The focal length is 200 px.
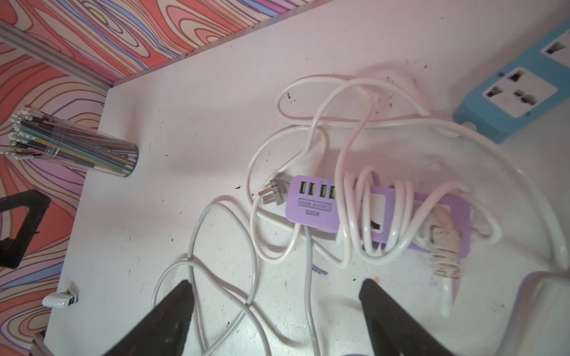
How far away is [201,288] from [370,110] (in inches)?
14.07

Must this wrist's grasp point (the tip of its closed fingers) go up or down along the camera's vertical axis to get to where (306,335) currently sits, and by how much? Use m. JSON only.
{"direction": "down", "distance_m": 0.129}

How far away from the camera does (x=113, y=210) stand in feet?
1.625

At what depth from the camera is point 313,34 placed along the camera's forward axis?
13.02 inches

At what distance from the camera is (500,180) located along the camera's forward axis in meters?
0.194

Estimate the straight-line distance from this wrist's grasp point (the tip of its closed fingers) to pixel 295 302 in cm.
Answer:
19.1

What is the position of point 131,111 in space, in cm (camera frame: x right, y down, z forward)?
(-40.3, -17.3, 55.7)

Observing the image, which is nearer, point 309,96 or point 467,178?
point 467,178

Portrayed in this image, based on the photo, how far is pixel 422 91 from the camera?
23.9 centimetres

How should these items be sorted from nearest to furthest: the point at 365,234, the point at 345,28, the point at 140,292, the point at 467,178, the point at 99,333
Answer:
the point at 365,234 < the point at 467,178 < the point at 345,28 < the point at 140,292 < the point at 99,333

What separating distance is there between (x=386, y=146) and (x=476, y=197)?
9.5 centimetres

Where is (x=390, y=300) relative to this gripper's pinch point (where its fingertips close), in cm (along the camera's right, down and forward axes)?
(4.4, -0.6, -1.8)

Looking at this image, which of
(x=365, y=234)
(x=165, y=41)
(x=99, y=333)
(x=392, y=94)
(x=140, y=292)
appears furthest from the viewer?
(x=165, y=41)

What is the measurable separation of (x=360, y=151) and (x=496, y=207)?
0.445 ft

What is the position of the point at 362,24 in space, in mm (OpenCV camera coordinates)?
(130, -211, 294)

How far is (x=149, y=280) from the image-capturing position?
386 millimetres

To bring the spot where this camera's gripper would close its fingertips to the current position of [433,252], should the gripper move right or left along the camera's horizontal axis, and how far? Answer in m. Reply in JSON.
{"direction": "right", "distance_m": 0.116}

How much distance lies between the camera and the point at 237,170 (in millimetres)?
343

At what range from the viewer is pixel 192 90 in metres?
0.449

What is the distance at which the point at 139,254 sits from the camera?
415mm

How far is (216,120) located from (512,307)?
441mm

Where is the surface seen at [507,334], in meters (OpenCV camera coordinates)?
(0.199, 0.125, 0.171)

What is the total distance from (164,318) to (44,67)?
0.859 metres

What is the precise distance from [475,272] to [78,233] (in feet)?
2.701

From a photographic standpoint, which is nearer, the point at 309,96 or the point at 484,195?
the point at 484,195

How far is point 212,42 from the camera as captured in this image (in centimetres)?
48.2

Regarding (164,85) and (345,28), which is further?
(164,85)
